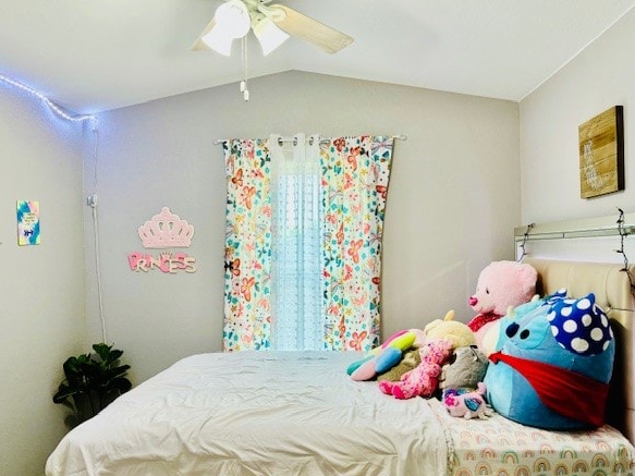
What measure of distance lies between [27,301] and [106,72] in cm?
142

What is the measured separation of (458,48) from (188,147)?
187 cm

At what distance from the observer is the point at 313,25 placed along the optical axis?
1.77m

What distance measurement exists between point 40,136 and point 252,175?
1320 mm

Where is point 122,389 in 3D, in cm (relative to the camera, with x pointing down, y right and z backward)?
(103, -132, -297)

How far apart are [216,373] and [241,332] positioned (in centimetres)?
63

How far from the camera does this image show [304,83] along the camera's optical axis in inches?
121

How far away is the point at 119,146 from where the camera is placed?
3161 millimetres

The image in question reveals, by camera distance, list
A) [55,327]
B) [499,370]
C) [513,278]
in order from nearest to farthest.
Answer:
[499,370] < [513,278] < [55,327]

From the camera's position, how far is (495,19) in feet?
6.61

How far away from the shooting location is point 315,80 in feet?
10.1

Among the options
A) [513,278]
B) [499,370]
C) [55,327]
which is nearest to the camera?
[499,370]

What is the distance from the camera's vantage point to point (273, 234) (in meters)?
3.01

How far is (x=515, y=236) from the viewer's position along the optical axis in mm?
2929

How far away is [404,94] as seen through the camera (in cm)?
304

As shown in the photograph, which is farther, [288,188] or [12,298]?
[288,188]

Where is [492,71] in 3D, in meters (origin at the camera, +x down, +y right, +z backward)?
(-0.98, 1.03, -2.60)

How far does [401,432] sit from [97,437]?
1.18 meters

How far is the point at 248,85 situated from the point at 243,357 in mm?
1860

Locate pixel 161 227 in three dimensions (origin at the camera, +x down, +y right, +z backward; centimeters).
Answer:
(-8, -110, -312)

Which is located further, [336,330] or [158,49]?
[336,330]

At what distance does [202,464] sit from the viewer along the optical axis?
5.49 ft

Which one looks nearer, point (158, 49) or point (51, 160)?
point (158, 49)
